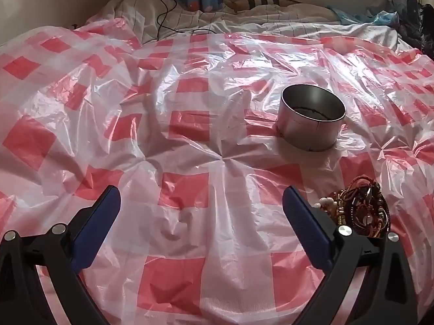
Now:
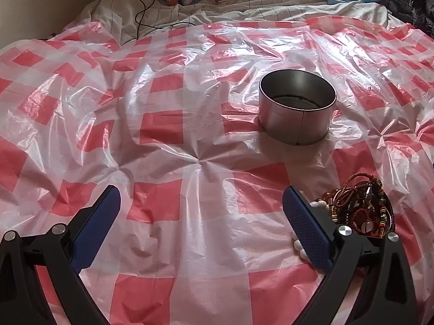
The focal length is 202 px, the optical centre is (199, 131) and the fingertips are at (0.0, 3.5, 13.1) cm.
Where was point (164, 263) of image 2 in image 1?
[193, 245]
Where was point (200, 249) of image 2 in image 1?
[228, 233]
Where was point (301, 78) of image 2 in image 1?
[316, 93]
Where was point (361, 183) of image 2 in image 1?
[363, 184]
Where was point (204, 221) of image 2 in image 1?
[231, 209]
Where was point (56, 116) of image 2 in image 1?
[86, 104]
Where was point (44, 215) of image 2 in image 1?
[67, 198]
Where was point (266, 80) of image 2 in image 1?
[286, 92]
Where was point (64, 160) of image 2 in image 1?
[92, 146]
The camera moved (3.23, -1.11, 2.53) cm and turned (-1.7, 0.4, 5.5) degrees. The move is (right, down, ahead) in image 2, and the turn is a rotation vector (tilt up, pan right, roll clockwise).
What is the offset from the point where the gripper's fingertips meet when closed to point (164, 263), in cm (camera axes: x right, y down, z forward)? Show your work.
Match in image 1: (193, 245)
Lens distortion: too large to triangulate
Estimated depth: about 13.6 cm
Right of the camera: about -2.9 cm
Down from the camera: about 10.8 cm
From the fingertips = (right, down, depth) - fingertips = (-2.9, 10.8, 13.6) - (0.0, 3.5, 13.1) = (-2.9, 7.3, 0.5) cm
Between the fingers? no
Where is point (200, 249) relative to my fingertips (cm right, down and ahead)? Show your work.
Match in image 1: (228, 233)
Lens distortion: too large to triangulate
Estimated depth: about 14.0 cm
Right of the camera: about 0.1 cm
Down from the camera: about 9.4 cm
From the fingertips = (right, down, depth) - fingertips = (0.1, 9.4, 14.0) - (0.0, 3.5, 13.1) = (0.1, 5.9, 0.9) cm
Between the fingers? no
